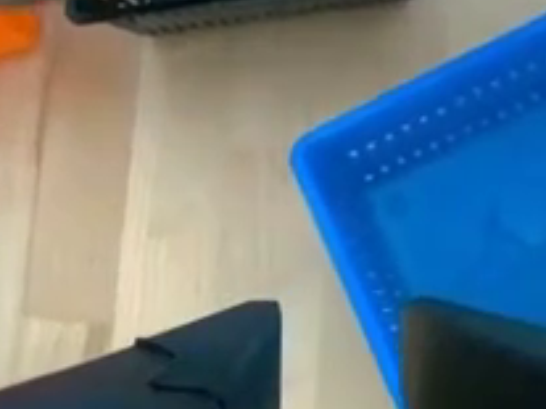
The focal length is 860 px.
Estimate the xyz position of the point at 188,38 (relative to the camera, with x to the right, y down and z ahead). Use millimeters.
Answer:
(-41, -79, 408)

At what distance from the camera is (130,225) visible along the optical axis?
39.5 centimetres

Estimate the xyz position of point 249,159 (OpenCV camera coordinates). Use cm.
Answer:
(-1.1, -2.0, 38.7)

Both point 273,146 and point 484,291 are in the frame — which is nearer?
point 484,291

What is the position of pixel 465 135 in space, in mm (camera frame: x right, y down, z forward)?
(78, -28, 350)

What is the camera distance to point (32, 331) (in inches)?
15.59

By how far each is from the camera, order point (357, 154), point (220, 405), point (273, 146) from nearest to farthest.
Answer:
point (220, 405), point (357, 154), point (273, 146)

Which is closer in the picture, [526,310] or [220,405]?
[220,405]

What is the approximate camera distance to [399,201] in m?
0.362

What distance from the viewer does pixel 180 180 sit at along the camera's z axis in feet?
1.289

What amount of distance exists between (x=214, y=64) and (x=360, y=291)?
0.510 feet

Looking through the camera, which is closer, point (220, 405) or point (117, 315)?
point (220, 405)

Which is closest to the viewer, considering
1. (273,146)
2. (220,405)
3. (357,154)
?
(220,405)

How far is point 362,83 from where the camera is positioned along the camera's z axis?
38.1 centimetres

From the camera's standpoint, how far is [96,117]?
411 millimetres

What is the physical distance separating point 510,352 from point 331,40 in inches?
12.85

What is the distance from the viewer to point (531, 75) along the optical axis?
0.324 m

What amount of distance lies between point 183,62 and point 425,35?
0.373 ft

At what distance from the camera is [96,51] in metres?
0.419

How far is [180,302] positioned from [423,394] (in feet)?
0.962

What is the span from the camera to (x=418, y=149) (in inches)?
13.58

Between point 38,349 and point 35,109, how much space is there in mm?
118

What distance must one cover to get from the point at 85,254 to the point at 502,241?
187 millimetres
